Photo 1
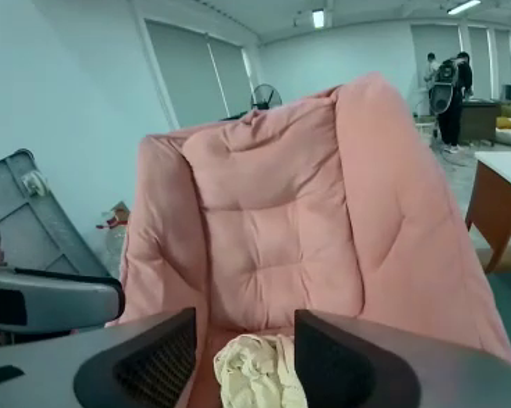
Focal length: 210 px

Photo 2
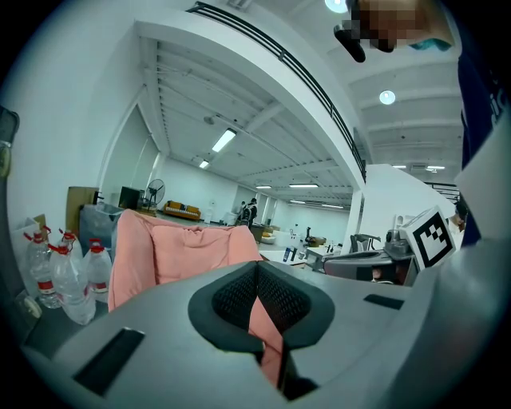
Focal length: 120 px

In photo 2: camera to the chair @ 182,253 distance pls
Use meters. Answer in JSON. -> {"value_m": 0.43}
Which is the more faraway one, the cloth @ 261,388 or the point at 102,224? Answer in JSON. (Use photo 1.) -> {"value": "point at 102,224"}
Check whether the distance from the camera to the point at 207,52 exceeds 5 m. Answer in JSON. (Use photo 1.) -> {"value": false}
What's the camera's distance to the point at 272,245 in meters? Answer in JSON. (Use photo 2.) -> {"value_m": 5.08}
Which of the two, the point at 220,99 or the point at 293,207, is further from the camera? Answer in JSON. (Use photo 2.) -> {"value": "point at 293,207"}
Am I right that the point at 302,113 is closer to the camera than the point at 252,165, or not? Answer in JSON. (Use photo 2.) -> {"value": true}
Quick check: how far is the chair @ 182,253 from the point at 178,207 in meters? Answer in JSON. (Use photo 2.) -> {"value_m": 5.70}
